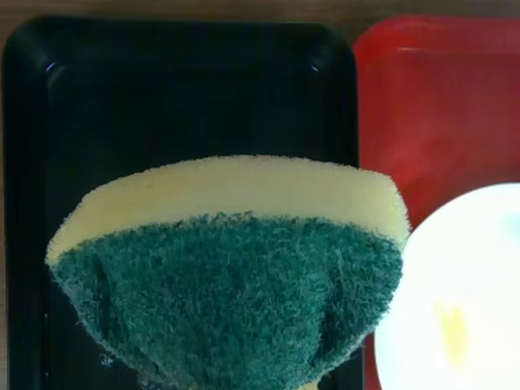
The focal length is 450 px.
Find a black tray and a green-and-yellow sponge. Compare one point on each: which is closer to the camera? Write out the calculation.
Black tray: pixel (137, 96), depth ≈ 27.3 cm
Green-and-yellow sponge: pixel (224, 256), depth ≈ 6.0 cm
Depths: 6.0 < 27.3
Answer: green-and-yellow sponge
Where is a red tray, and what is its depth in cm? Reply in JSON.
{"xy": [504, 101], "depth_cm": 29.9}
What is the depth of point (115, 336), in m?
0.071
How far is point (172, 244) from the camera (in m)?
0.060
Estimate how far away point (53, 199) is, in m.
0.267
